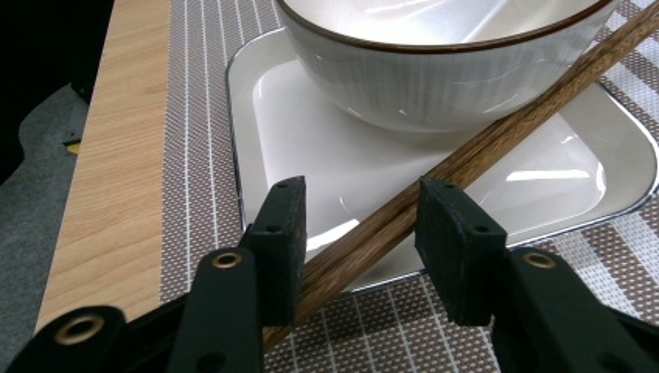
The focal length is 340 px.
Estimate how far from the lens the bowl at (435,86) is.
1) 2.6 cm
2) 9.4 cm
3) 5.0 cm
2) 9.4 cm
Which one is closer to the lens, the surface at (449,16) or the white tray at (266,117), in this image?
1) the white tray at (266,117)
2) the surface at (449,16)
2) the surface at (449,16)
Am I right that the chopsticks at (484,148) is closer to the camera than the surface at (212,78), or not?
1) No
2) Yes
2) Yes
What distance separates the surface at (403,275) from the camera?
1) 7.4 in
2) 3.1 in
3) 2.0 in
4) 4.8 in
4) 4.8 in
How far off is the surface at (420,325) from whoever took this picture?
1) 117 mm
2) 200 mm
1) 117 mm
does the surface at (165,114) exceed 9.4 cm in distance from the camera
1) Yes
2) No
1) Yes
